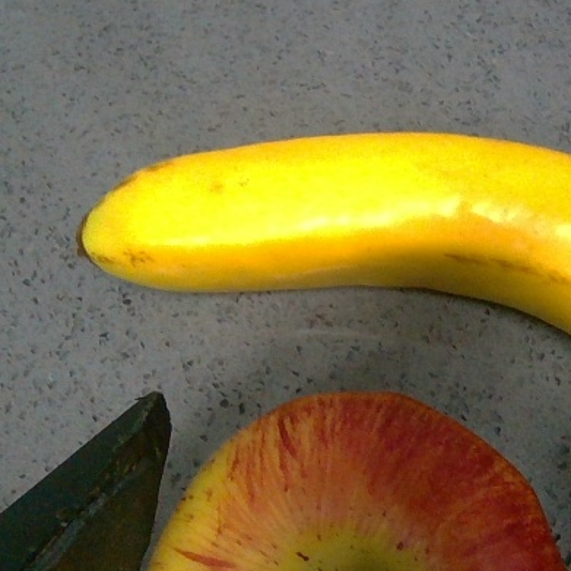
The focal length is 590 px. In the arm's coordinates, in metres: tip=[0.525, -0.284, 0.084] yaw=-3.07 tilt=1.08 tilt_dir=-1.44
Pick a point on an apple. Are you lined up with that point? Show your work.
Apple: pixel (365, 522)
Where the gripper would land if lowered straight down: (400, 402)
Error right in the picture: about -0.006 m
Error up in the picture: about -0.022 m
Picture right, in the arm's axes = (cos(yaw), sin(yaw)) = (cos(-3.07), sin(-3.07)) = (-0.997, -0.072)
Picture up, in the arm's axes = (-sin(yaw), cos(yaw)) = (0.072, -0.997)
Move = error right * picture right + error up * picture up = -0.006 * (-0.997, -0.072) + (-0.022) * (0.072, -0.997) = (0.004, 0.022) m
New position = tip + move = (0.525, -0.284) + (0.004, 0.022) = (0.529, -0.262) m
Distance to move = sqrt(0.004^2 + 0.022^2) = 0.022 m
Lined up (within 0.02 m)? 0.022 >= 0.02, so no
